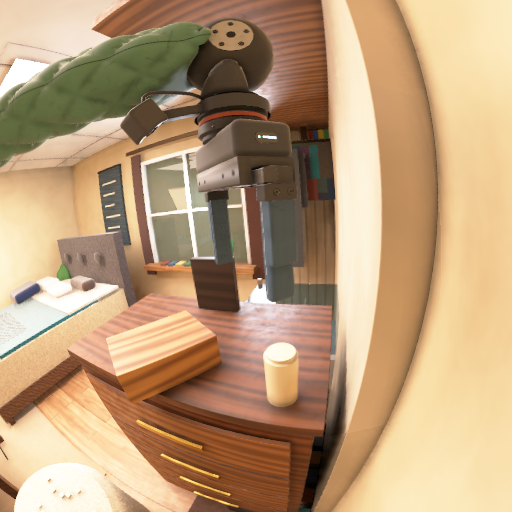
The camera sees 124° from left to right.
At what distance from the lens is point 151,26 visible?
1.375 feet

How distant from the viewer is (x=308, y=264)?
2.34 m

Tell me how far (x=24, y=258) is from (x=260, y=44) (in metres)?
4.57

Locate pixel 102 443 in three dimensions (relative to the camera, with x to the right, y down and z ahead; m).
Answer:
(-1.192, 1.456, 1.139)

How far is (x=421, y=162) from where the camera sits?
221 millimetres

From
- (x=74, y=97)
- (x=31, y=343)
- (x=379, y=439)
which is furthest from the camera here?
(x=31, y=343)

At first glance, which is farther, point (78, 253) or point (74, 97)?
point (78, 253)

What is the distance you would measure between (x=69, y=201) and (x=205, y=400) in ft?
15.63

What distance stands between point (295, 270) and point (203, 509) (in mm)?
2220

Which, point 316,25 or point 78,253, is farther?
point 78,253

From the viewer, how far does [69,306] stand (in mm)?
2066

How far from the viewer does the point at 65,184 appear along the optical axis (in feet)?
10.88

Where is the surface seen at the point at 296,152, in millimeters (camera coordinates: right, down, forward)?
(319, -815, 1719)

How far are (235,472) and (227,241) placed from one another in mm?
791

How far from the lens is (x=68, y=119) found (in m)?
0.15

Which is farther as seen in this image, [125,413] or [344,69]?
[125,413]

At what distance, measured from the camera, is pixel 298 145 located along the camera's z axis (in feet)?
5.86

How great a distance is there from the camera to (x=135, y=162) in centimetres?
282.4

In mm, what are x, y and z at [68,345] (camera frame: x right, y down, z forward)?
(-1999, 954, 1832)

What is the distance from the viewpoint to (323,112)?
146.6 cm

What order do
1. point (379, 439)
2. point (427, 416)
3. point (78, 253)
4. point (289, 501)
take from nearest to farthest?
1. point (427, 416)
2. point (379, 439)
3. point (289, 501)
4. point (78, 253)

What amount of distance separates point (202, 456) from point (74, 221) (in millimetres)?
4715

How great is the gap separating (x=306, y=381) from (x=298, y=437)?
14.5 cm
